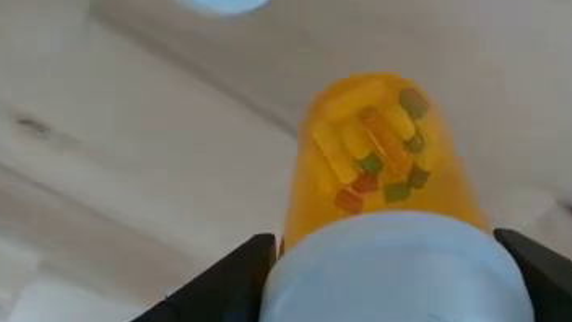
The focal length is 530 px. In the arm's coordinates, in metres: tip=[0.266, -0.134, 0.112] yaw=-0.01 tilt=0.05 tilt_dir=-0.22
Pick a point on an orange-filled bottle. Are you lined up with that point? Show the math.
Orange-filled bottle: at (397, 319)
Spot straight below the gripper: (379, 254)
Error right in the picture ≈ -0.001 m
Error up in the picture ≈ 0.005 m, ignoring height (the point only appears below the landing spot because of the viewpoint)
Picture right, in the arm's axes = (cos(yaw), sin(yaw)) = (cos(-0.01), sin(-0.01)) = (1.000, -0.010)
Picture up, in the arm's axes = (-sin(yaw), cos(yaw)) = (0.010, 1.000)
Move = error right × picture right + error up × picture up = -0.001 × (1.000, -0.010) + 0.005 × (0.010, 1.000) = (-0.001, 0.005) m
Goal = tip + move = (0.266, -0.134) + (-0.001, 0.005) = (0.265, -0.129) m
Length of the move = √((-0.001)² + 0.005²) = 0.005 m
Lined up (within 0.02 m)? 0.005 < 0.02, so yes
